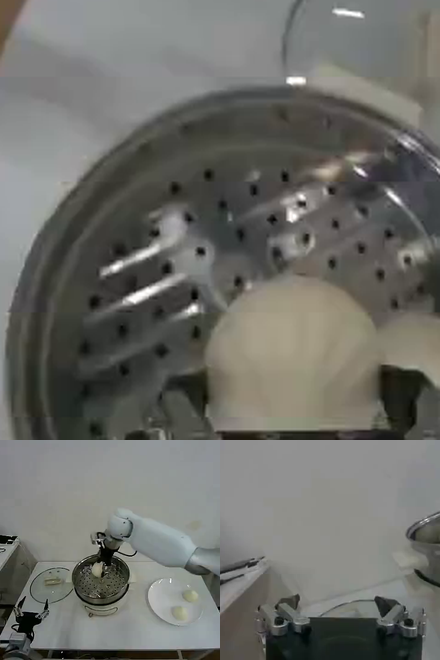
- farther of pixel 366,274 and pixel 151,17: pixel 151,17
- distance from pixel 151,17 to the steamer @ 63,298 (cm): 34.6
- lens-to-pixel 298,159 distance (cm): 37.5
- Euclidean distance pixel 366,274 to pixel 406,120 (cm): 10.6
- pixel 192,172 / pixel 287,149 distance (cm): 6.8
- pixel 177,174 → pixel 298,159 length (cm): 8.5
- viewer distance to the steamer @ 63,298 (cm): 32.6
